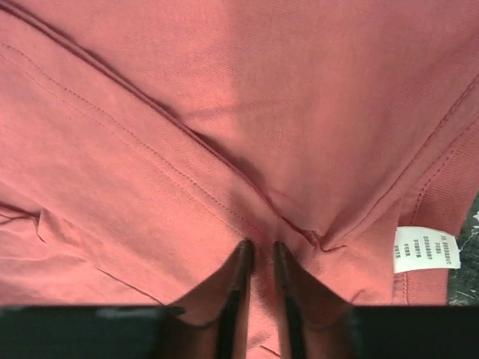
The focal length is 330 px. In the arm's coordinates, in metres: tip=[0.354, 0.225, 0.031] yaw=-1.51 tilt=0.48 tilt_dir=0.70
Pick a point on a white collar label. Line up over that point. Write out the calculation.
White collar label: pixel (426, 248)
Going straight down, the gripper lands at: (268, 237)
Gap right in the image ≈ 0.069 m
Gap up in the image ≈ 0.004 m
Image right, in the arm's axes = (cos(yaw), sin(yaw)) = (cos(-1.51), sin(-1.51)) = (0.061, -0.998)
Image up, in the arm's axes = (-sin(yaw), cos(yaw)) = (0.998, 0.061)
Move = gap right · image right + gap up · image up = 0.069 · (0.061, -0.998) + 0.004 · (0.998, 0.061) = (0.008, -0.069) m
New position = tip + move = (0.354, 0.225) + (0.008, -0.069) = (0.362, 0.156) m
Length of the move = √(0.008² + (-0.069)²) = 0.069 m
Lined up before moving (within 0.02 m)? 0.069 ≥ 0.02, so no
